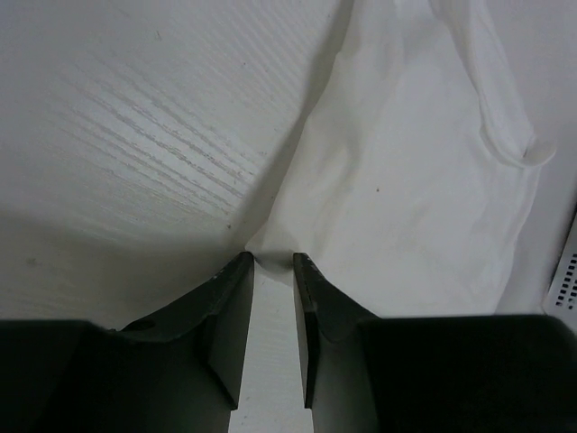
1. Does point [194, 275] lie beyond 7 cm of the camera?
Yes.
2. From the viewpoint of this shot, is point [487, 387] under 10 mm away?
No.
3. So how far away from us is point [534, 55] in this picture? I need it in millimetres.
325 mm.
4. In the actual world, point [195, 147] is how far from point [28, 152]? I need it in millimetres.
51 mm.
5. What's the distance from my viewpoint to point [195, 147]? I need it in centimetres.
12.8 cm.
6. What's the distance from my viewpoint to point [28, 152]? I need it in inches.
3.8 in.
